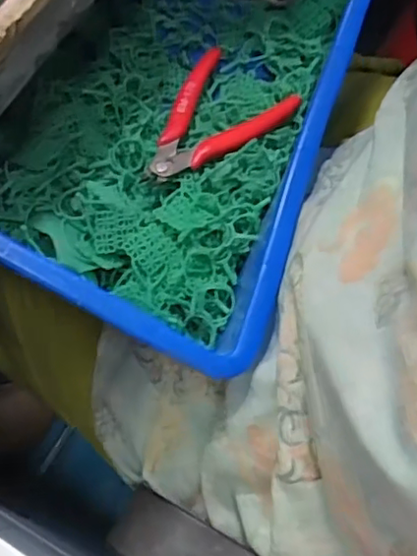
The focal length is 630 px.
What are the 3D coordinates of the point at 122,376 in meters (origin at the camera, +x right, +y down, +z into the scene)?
(-0.060, 0.069, 0.434)

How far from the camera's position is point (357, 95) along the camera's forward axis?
0.492m

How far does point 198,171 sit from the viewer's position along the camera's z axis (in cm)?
40.4

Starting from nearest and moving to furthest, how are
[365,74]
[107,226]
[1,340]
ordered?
[107,226] < [365,74] < [1,340]

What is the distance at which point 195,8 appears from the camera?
462mm

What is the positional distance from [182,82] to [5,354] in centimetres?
31.8

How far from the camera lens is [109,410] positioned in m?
0.442

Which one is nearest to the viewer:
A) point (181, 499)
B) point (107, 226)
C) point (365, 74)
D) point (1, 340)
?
point (107, 226)

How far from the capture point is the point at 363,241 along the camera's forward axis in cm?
31.6

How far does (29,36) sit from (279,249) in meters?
0.174

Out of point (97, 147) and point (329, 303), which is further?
point (97, 147)

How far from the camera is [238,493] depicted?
0.380 meters

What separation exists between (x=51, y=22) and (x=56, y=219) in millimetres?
115

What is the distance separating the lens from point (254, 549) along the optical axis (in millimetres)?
360

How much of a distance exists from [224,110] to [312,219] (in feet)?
0.433

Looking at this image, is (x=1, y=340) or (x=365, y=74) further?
(x=1, y=340)

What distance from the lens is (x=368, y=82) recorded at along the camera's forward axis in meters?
0.496

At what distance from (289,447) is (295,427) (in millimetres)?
11

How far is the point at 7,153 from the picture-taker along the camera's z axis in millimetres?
397

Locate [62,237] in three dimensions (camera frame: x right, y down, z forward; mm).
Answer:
(-87, -24, 369)

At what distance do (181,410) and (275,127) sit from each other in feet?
0.649

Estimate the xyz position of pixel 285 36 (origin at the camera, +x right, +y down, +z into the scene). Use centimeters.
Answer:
(5.4, -17.1, 45.4)

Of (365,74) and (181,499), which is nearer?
(181,499)
